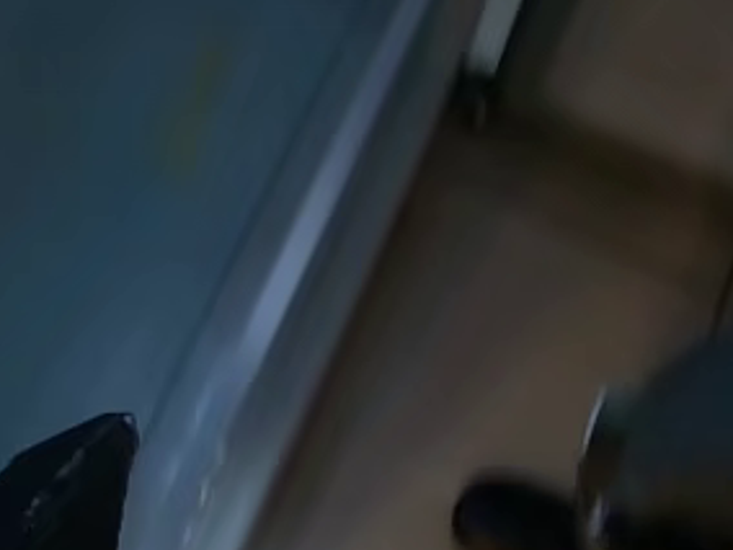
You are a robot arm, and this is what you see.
What's the distance from my viewpoint to the spot at <362, 435>?
=> Around 72.7 centimeters.
What's the distance from my viewpoint to the spot at <290, 86>?
=> Around 46.7 centimeters.
What's the distance from my viewpoint to the spot at <277, 132>?
=> Around 45.5 centimeters.
What's the distance from my viewpoint to the spot at <489, 86>?
=> Around 75.3 centimeters.
What's the distance from my viewpoint to the spot at <269, 65>?
=> Around 47.1 centimeters.
